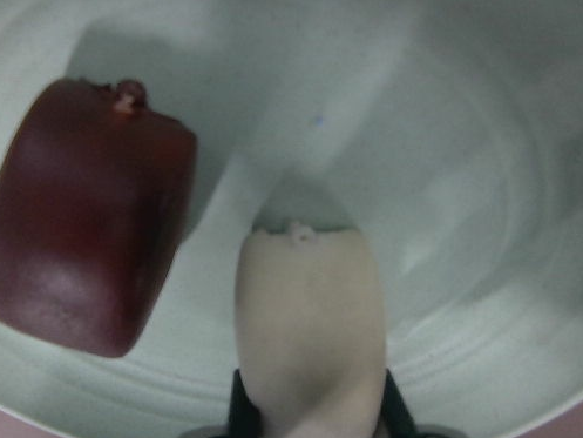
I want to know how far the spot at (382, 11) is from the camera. It's roughly 10.0 centimetres from the lens.
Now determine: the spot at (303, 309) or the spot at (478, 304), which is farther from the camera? The spot at (478, 304) is further.
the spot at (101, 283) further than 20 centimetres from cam Nope
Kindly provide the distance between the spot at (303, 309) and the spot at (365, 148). roughly 4.0 centimetres
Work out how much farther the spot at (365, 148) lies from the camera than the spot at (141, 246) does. It's 2.2 centimetres farther away.
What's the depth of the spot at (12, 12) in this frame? Depth: 10.0 centimetres.
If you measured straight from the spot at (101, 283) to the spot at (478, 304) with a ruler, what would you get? 10.8 centimetres or so.
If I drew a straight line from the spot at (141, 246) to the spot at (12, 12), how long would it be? They're about 5.1 centimetres apart.
